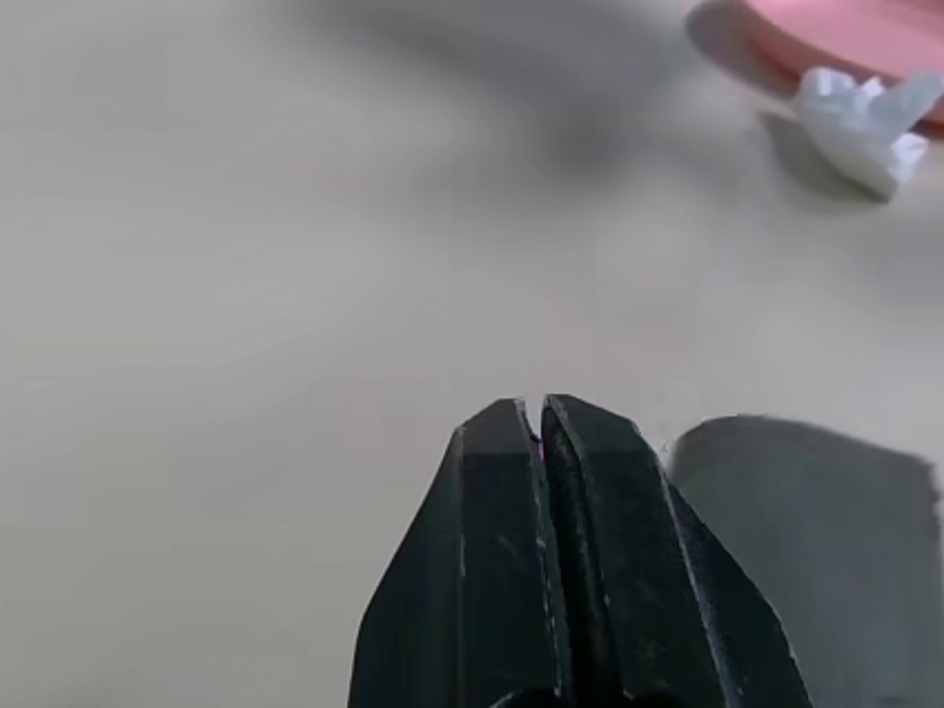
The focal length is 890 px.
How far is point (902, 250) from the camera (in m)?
0.321
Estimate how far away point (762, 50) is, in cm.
45.4
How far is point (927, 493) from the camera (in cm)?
17.7
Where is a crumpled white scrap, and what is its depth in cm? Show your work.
Location: (867, 123)
Edges: (797, 95), (925, 141)
Span in pixels = √((925 − 797)² + (141 − 95)²) = 136 px
True span ≈ 5.5 cm
Distance from the camera = focal length × true span / span in pixels = 890 × 5.5 / 136 = 36.0 cm
